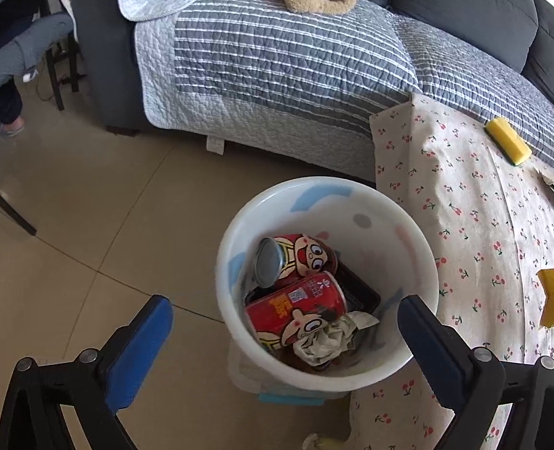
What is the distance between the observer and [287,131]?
49.9cm

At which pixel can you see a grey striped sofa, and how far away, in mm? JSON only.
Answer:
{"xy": [286, 51], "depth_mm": 372}

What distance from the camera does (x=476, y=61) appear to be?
455 millimetres

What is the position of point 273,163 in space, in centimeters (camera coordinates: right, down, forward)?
(-0.9, -15.3, 65.6)

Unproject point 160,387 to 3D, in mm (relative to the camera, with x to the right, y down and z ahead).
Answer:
(-204, 282, 376)

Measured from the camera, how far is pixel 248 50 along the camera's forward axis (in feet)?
1.259

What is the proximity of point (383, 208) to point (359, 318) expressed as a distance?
104 mm

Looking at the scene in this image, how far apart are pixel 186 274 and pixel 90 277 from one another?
217 millimetres

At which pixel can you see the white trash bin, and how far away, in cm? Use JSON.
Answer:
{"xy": [419, 248], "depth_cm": 21.5}

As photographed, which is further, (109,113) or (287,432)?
(109,113)

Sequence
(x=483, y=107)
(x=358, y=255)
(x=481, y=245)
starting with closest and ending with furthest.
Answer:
(x=481, y=245), (x=358, y=255), (x=483, y=107)

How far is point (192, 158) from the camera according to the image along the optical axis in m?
0.644

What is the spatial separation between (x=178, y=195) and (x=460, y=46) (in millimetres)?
851

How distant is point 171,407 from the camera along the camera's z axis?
361mm

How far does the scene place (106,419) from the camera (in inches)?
1.64

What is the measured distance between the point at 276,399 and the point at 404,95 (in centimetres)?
48.4

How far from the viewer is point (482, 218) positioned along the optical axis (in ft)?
0.773

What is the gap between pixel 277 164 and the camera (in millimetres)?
656

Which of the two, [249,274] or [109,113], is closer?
[249,274]
